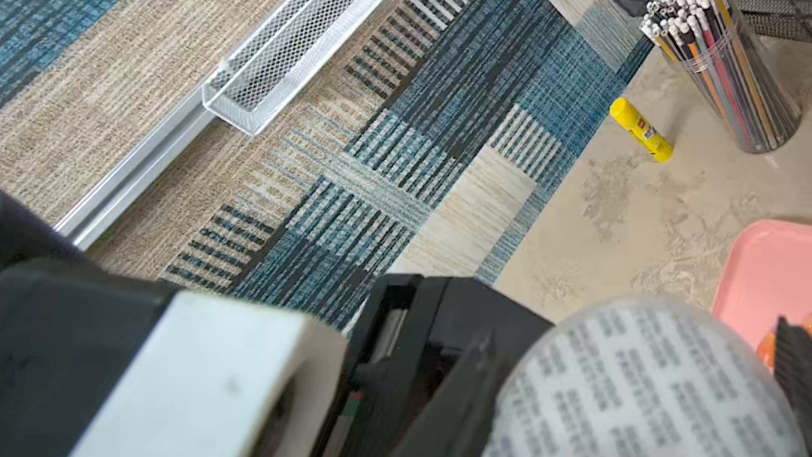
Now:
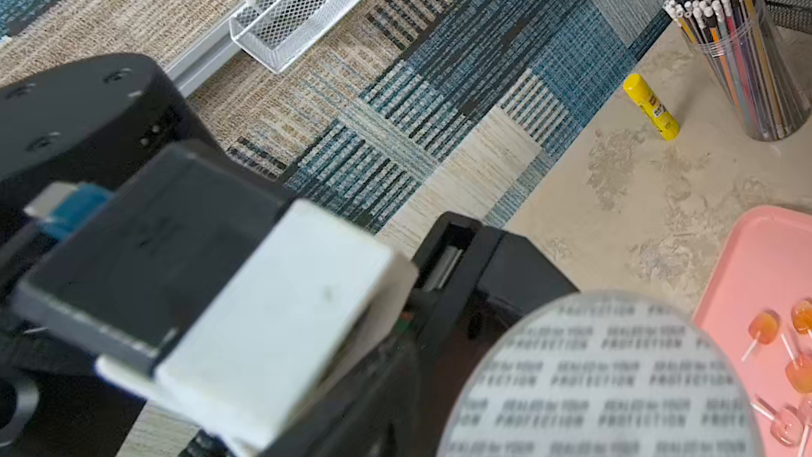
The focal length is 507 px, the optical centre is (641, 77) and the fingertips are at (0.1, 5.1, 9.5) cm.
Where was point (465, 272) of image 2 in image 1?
[413, 334]
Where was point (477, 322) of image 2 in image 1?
[435, 380]
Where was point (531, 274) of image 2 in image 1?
[488, 327]
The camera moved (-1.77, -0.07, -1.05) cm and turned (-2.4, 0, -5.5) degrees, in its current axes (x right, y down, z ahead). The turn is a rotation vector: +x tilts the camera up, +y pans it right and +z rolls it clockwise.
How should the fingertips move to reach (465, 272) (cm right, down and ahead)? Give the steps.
Same point in image 1: (413, 334)
Lens distortion: small
Corrected for the turn = (413, 334) rotated by (2.4, 0, 5.5) degrees = (395, 285)
Disparity in x = 395 − 465 = -70 px
Pixels from centre = 395 − 641 = -246 px
Depth = (focal length × move right − pixels from centre × move ahead) / disparity = (507 × (-1.77) − (-246) × (-1.05)) / (-70) = (-897.39 − 258.3) / (-70) = -1155.69 / (-70) = 16.5 cm
Right of the camera ≈ -5.7 cm
Down from the camera ≈ 6.0 cm
Offset = (right, down, depth) − fingertips = (-5.7, 6.0, 16.5) − (0.1, 5.1, 9.5) = (-5.8, 0.9, 7.0) cm
If I closed now, would that point be between the fingertips? no
